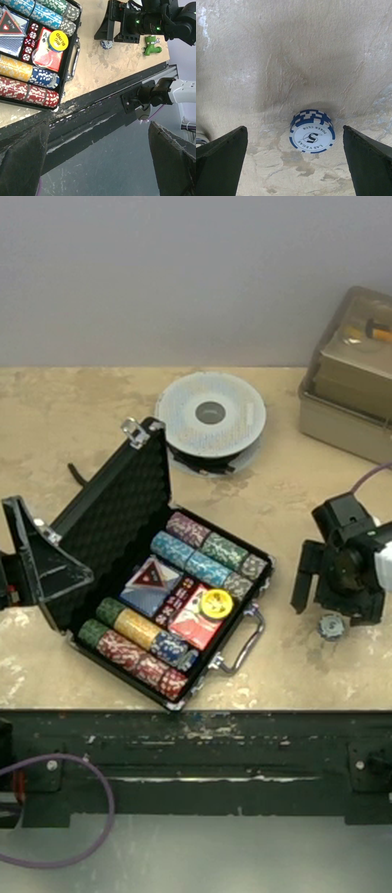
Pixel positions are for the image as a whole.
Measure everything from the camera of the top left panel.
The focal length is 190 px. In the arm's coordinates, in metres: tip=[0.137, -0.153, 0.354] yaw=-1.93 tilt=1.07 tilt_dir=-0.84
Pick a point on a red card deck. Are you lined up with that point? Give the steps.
Red card deck: pixel (52, 57)
Spot straight below the gripper: (1, 108)
Error right in the image ≈ 0.102 m
Error up in the image ≈ 0.124 m
Image right, in the arm's axes = (cos(yaw), sin(yaw)) = (cos(-1.93), sin(-1.93)) = (-0.352, -0.936)
Image up, in the arm's axes = (-sin(yaw), cos(yaw)) = (0.936, -0.352)
Move = error right × image right + error up × image up = 0.102 × (-0.352, -0.936) + 0.124 × (0.936, -0.352) = (0.080, -0.139) m
New position = tip + move = (0.137, -0.153) + (0.080, -0.139) = (0.217, -0.292) m
Distance to move = √(0.080² + (-0.139)²) = 0.160 m
Lined up (within 0.02 m)? 0.160 ≥ 0.02, so no
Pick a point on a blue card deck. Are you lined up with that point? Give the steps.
Blue card deck: pixel (6, 27)
Spot straight below the gripper: (1, 108)
Error right in the image ≈ -0.004 m
Error up in the image ≈ 0.168 m
Image right, in the arm's axes = (cos(yaw), sin(yaw)) = (cos(-1.93), sin(-1.93)) = (-0.352, -0.936)
Image up, in the arm's axes = (-sin(yaw), cos(yaw)) = (0.936, -0.352)
Move = error right × image right + error up × image up = -0.004 × (-0.352, -0.936) + 0.168 × (0.936, -0.352) = (0.159, -0.055) m
New position = tip + move = (0.137, -0.153) + (0.159, -0.055) = (0.296, -0.208) m
Distance to move = √(0.159² + (-0.055)²) = 0.168 m
Lined up (within 0.02 m)? 0.168 ≥ 0.02, so no
